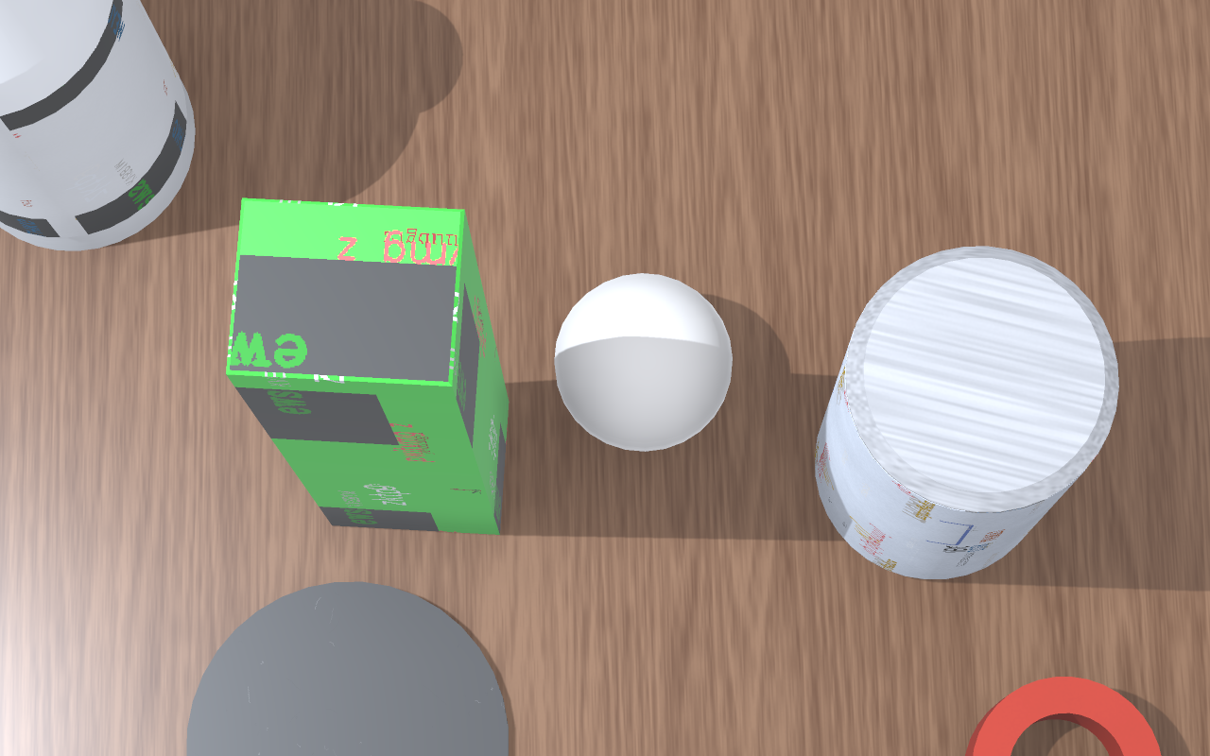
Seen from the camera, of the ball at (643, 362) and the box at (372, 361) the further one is the ball.
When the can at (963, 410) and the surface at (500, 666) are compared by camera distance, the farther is the surface at (500, 666).
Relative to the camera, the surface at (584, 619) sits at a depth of 74.2cm.
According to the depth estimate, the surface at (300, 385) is 56.1cm from the camera.
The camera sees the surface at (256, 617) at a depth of 73.9cm.
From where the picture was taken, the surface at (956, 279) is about 63.6cm away.
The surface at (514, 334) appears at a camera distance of 76.0cm.
